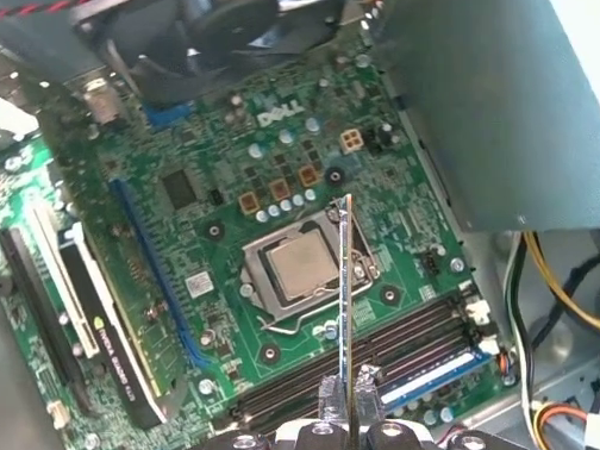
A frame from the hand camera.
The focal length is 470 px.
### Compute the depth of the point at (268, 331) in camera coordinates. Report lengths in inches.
approximately 10.5 inches

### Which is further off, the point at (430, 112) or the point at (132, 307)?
the point at (430, 112)

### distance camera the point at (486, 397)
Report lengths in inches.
approximately 10.7 inches

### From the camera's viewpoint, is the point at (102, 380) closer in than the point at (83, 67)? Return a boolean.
false

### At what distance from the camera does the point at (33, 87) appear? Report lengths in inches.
approximately 8.2 inches

